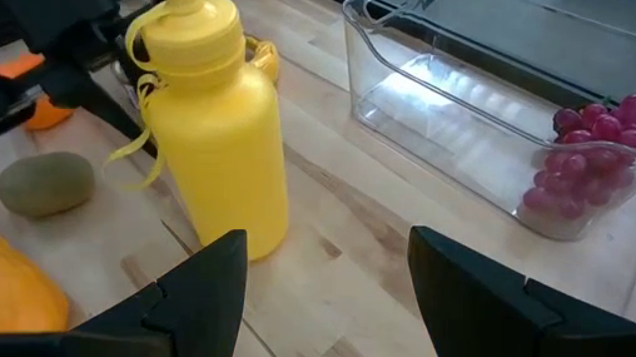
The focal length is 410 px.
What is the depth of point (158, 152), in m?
0.28
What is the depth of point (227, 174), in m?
0.23
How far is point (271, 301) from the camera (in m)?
0.28
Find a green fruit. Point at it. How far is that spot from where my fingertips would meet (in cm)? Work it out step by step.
Where the fingertips would meet: pixel (338, 249), depth ≈ 10.9 cm
Green fruit: pixel (45, 183), depth ≈ 31.9 cm
Ahead = object depth − fingertip depth = 31.9 − 10.9 = 21.0 cm
Right of the fingertips ≈ -21.0 cm
Down from the fingertips ≈ -1.6 cm
Straight-line distance = √(ahead² + right² + down²) = √(21.0² + (-21.0)² + (-1.6)²) = 29.7 cm
